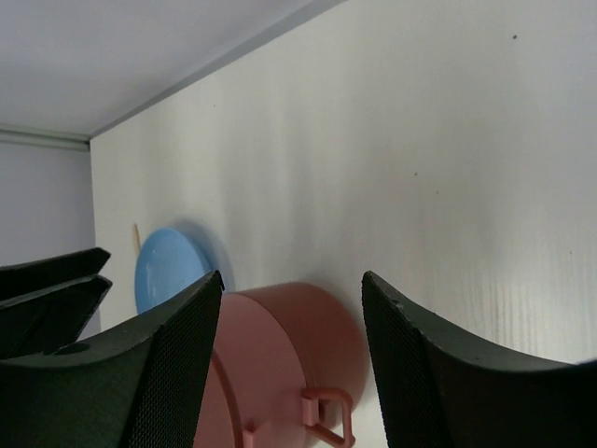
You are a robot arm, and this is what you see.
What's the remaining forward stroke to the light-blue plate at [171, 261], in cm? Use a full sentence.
In the gripper's forward direction, the gap from the tips to the light-blue plate at [171, 261] measures 22.7 cm.

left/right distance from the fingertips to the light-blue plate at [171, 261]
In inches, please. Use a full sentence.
The left/right gap between the gripper fingers and the light-blue plate at [171, 261] measures 7.2 in to the left.

